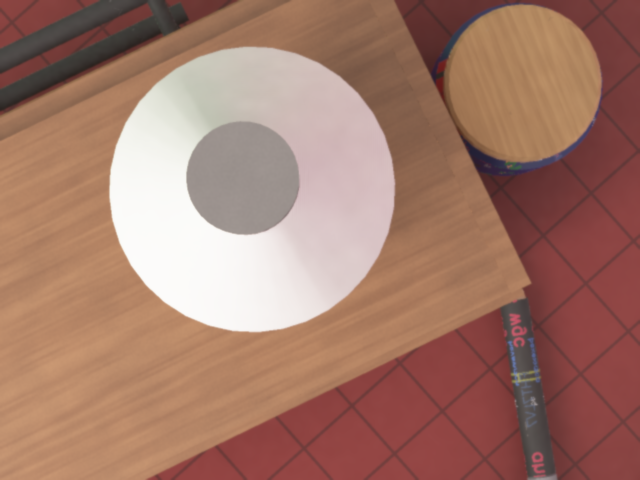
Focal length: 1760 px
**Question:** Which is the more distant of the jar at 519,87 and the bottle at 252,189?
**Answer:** jar

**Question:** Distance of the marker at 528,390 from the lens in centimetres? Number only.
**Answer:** 98.4

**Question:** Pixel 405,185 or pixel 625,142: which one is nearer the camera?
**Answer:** pixel 405,185

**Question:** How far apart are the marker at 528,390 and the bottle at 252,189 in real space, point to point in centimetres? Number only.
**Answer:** 54.4

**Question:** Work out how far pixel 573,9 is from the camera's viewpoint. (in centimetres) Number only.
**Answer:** 100.2

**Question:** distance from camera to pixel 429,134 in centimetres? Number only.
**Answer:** 77.7

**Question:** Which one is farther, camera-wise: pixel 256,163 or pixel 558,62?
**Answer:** pixel 558,62

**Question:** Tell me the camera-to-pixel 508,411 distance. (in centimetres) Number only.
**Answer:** 100.0

